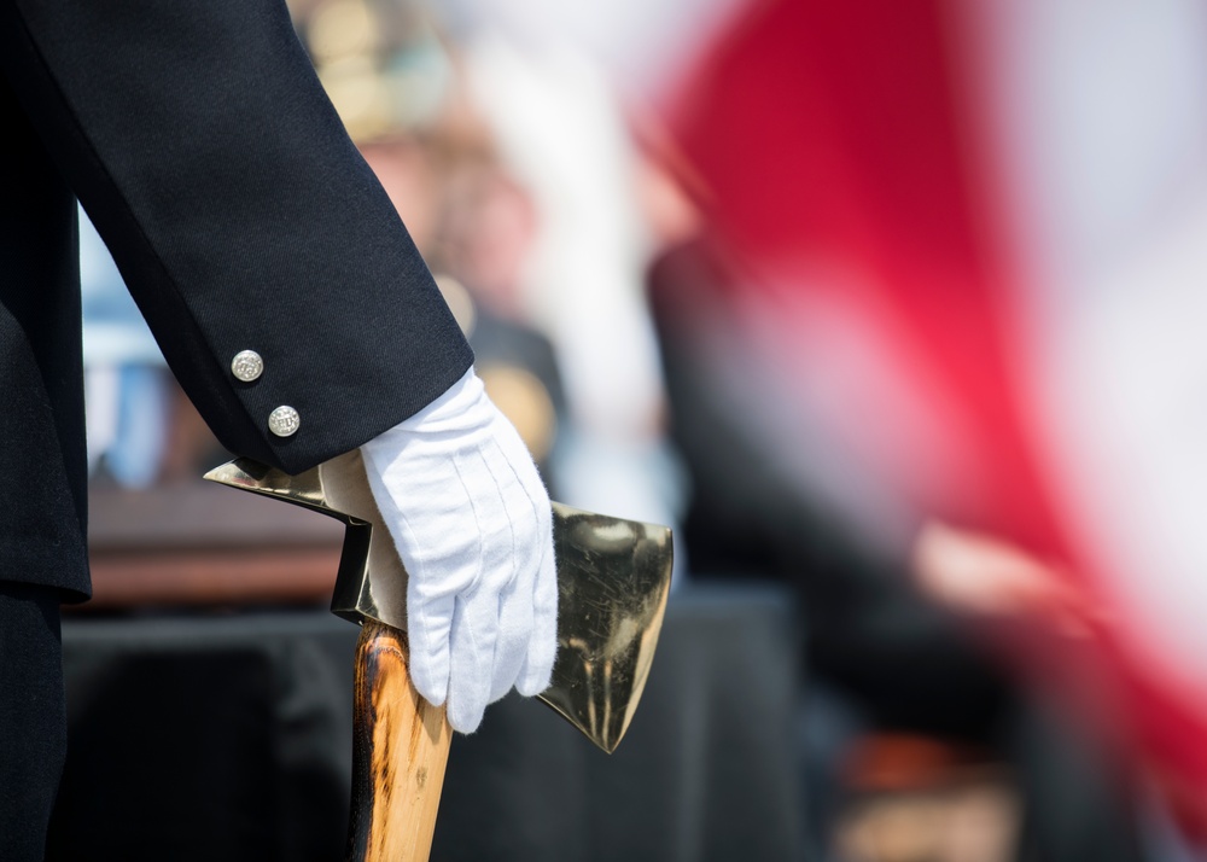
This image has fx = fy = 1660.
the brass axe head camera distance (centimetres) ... 96.9
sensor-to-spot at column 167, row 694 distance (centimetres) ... 129.5
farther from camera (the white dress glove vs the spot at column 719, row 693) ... spot at column 719, row 693
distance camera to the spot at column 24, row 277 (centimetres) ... 83.6
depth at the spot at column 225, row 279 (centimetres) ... 81.9
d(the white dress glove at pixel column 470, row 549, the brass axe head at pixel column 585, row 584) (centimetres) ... 11.3
